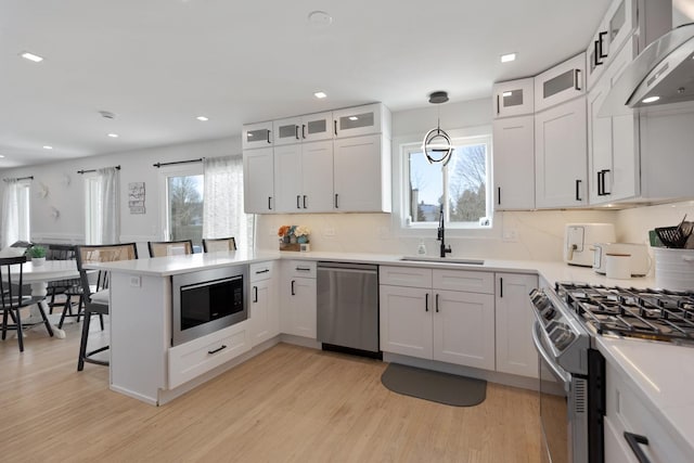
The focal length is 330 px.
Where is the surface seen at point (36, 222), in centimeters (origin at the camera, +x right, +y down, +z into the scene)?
(-620, -17, 653)

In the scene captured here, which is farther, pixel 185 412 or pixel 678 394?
pixel 185 412

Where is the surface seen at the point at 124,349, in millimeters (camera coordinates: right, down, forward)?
(-1589, 843, 2330)

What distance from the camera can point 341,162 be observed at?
3.41 meters

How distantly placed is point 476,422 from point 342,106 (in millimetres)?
2941

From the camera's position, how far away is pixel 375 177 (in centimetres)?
325

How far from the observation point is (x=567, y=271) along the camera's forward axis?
2.22 meters

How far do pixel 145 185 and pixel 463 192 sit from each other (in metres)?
4.84

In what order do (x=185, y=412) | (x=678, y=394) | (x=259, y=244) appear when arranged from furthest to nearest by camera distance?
(x=259, y=244) > (x=185, y=412) > (x=678, y=394)

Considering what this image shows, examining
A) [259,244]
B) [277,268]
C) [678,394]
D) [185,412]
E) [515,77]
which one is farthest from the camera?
[259,244]

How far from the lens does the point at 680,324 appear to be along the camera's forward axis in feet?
3.32

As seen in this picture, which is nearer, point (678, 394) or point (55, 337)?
point (678, 394)

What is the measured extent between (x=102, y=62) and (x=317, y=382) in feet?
9.60

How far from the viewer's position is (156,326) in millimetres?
2166

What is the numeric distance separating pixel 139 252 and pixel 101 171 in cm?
165

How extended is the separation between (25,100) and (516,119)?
180 inches

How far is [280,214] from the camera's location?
4012mm

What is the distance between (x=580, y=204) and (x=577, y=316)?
1.46 meters

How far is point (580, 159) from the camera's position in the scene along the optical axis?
7.45ft

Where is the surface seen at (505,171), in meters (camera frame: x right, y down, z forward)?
(1.33, -0.50, 2.73)

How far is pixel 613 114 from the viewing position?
1.60m

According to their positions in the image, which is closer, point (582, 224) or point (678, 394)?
point (678, 394)

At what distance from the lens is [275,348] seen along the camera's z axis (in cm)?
324
